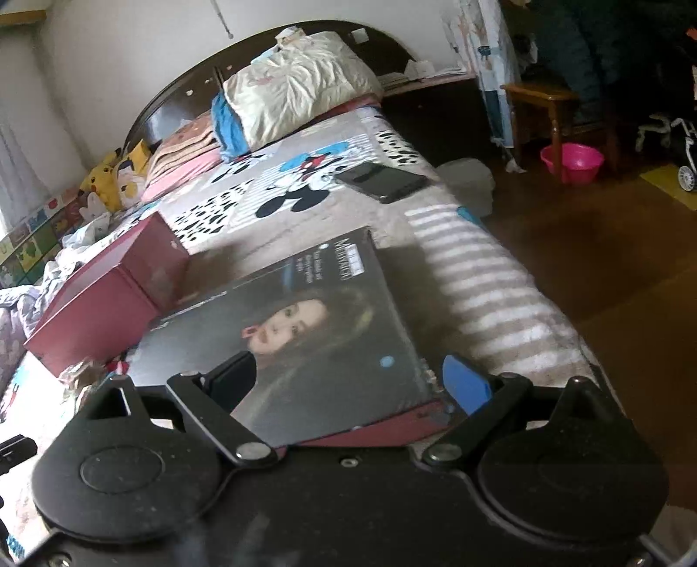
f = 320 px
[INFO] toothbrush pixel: Toothbrush not found
[INFO] the black phone depth: 0.447 meters
[INFO] pixel [470, 52] distance from viewpoint: 1.185 meters
[INFO] pixel [298, 48] depth from viewpoint: 1.184 meters
[INFO] pink basin pixel: [571, 162]
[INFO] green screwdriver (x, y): No green screwdriver visible
